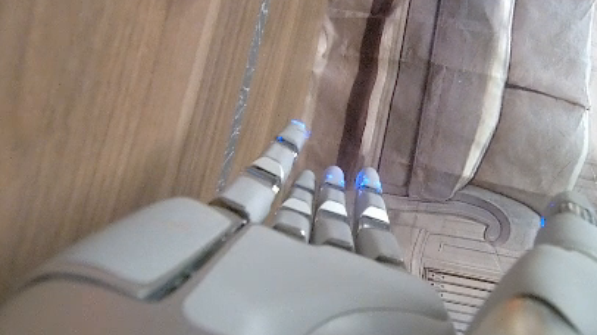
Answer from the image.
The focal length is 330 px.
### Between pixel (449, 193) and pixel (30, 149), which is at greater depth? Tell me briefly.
Of pixel (449, 193) and pixel (30, 149), the one sitting further away is pixel (449, 193).

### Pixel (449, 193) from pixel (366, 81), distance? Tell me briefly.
Going straight from pixel (449, 193) to pixel (366, 81) covers 21.7 cm.

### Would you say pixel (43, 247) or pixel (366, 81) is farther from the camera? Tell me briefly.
Looking at pixel (43, 247) and pixel (366, 81), the one further back is pixel (366, 81).

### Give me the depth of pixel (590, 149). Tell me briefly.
Looking through the camera, pixel (590, 149) is about 42.9 cm away.

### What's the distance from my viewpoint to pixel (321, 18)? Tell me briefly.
The camera is separated from pixel (321, 18) by 54.8 cm.

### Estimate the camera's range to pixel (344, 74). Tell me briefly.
Measured from the camera, pixel (344, 74) is 55.0 cm away.

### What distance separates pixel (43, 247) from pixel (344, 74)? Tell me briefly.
The vector from pixel (43, 247) to pixel (344, 74) has a length of 47.3 cm.

